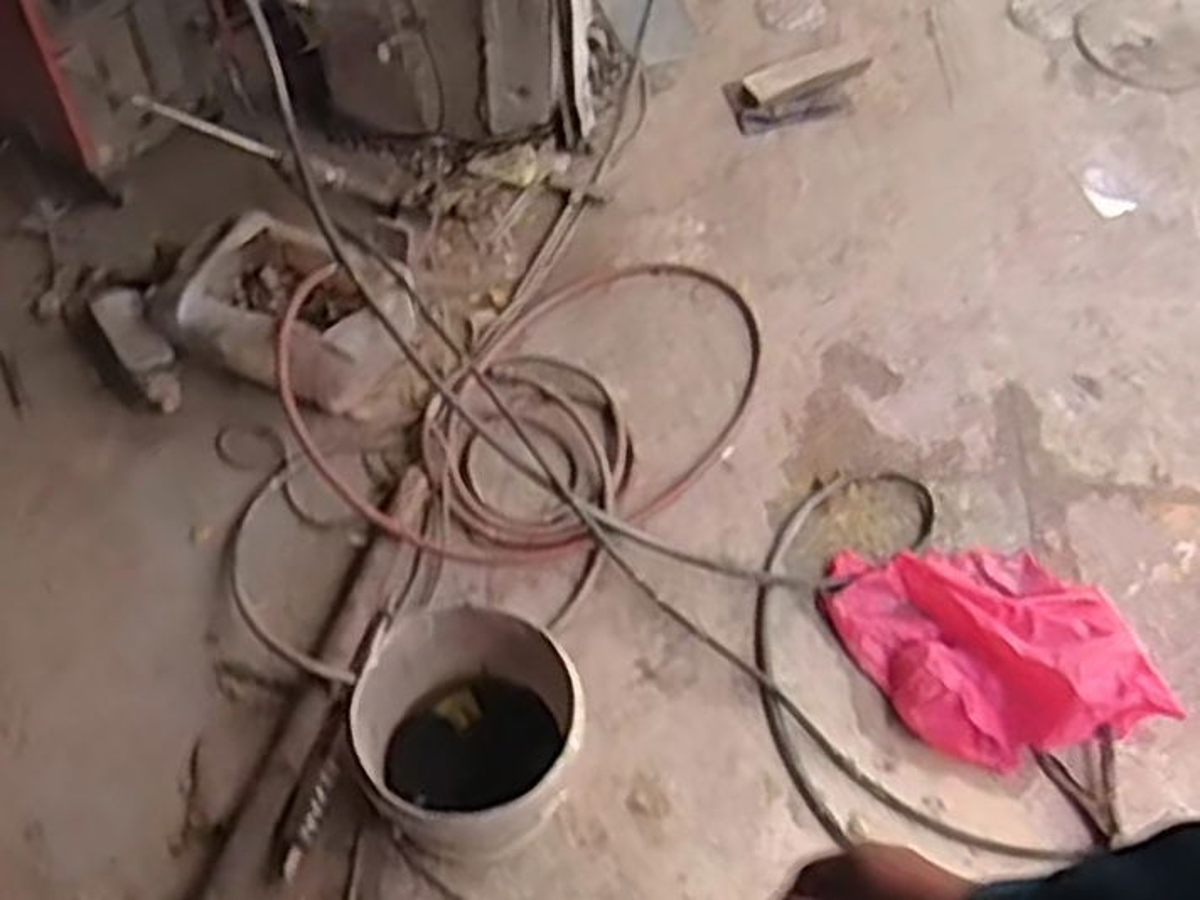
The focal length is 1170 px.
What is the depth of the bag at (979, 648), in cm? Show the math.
Opposite edges: (827, 566), (1181, 716)
Real size ≈ 51.3 cm
Size in the image = √((1181 - 827)² + (716 - 566)²) = 384 px
Depth = focal length × real size / size in the image = 1170 × 51.3 / 384 = 156.3 cm
